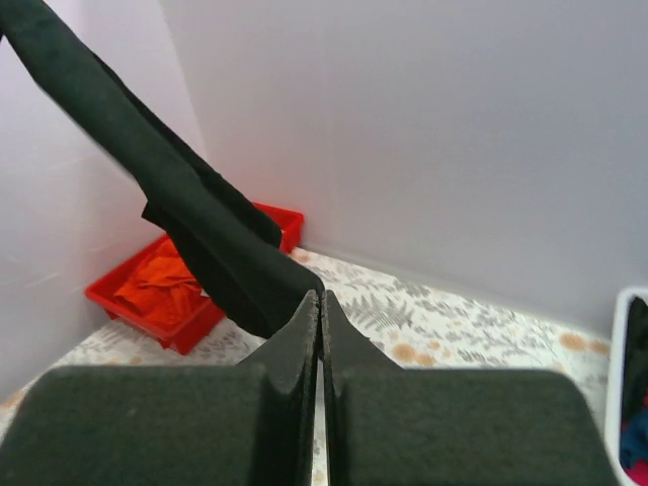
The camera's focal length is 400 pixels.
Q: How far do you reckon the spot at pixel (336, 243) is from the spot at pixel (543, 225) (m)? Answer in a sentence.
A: The straight-line distance between the spot at pixel (336, 243) and the spot at pixel (543, 225) is 0.453 m.
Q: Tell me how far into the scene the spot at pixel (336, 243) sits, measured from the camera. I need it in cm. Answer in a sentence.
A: Along the camera's viewing axis, the spot at pixel (336, 243) is 96.3 cm out.
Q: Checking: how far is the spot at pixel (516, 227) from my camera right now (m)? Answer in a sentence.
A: From the viewpoint of this photo, the spot at pixel (516, 227) is 0.688 m away.
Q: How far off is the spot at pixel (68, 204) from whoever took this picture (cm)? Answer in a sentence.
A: Measured from the camera, the spot at pixel (68, 204) is 77.7 cm away.
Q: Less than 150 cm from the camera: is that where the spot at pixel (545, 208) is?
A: Yes.
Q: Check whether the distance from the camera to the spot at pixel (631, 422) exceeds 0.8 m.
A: No.
